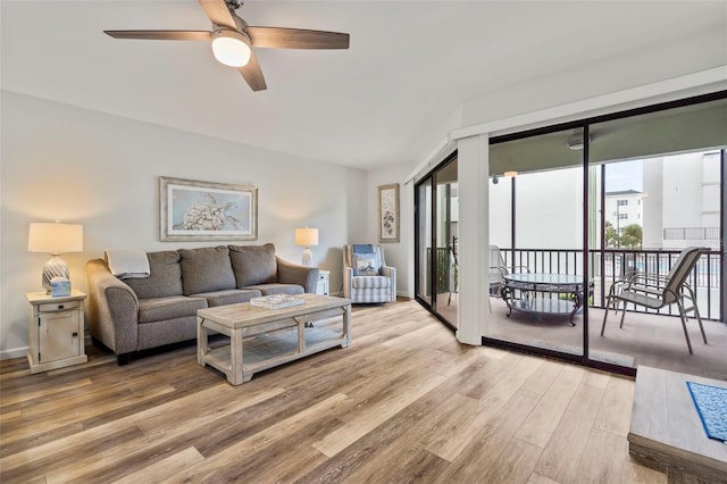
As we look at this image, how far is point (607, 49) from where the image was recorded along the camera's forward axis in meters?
2.36

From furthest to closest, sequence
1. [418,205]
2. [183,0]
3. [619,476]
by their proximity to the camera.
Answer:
[418,205], [183,0], [619,476]

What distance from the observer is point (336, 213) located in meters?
5.86

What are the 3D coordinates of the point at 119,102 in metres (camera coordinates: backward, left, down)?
(-3.19, 2.42, -1.38)

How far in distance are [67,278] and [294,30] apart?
2971 mm

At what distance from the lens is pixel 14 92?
2.96m

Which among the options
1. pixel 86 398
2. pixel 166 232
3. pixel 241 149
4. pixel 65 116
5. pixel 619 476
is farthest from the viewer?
pixel 241 149

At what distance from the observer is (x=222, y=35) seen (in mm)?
1842

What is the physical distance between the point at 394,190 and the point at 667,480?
5.00 meters

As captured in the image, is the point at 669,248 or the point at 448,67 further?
the point at 669,248

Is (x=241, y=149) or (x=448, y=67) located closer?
(x=448, y=67)

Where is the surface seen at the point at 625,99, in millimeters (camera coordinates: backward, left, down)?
(-2393, -1950, -1062)

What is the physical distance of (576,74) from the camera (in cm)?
262

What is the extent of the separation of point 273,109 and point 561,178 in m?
3.38

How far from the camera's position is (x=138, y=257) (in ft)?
11.0

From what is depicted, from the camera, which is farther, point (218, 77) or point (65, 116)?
point (65, 116)

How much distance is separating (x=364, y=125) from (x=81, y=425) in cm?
358

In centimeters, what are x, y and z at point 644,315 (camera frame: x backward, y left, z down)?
(-391, -343, 89)

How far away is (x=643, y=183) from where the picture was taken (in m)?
3.31

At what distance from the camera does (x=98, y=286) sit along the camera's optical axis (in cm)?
287

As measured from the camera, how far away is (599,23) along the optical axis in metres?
2.08

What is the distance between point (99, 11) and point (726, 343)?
552 centimetres

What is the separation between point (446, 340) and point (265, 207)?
3.21 metres
